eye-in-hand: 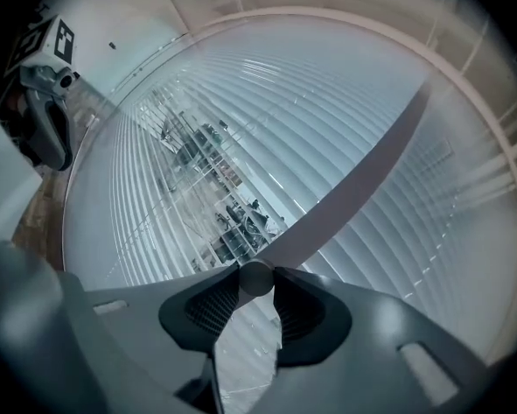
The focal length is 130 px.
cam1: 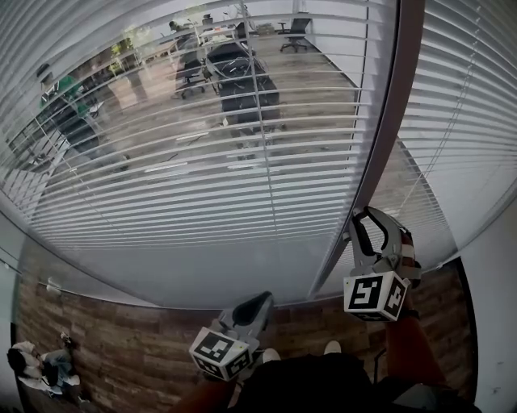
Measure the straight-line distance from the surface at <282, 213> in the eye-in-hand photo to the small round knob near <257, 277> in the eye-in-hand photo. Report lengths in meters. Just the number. 0.084
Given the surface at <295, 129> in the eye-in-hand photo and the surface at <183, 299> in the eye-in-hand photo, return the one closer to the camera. surface at <183, 299> in the eye-in-hand photo
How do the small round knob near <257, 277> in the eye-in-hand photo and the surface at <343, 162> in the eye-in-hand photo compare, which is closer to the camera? small round knob near <257, 277> in the eye-in-hand photo
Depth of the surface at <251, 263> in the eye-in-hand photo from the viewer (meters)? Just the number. 0.104
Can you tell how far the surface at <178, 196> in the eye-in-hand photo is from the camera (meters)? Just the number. 0.205
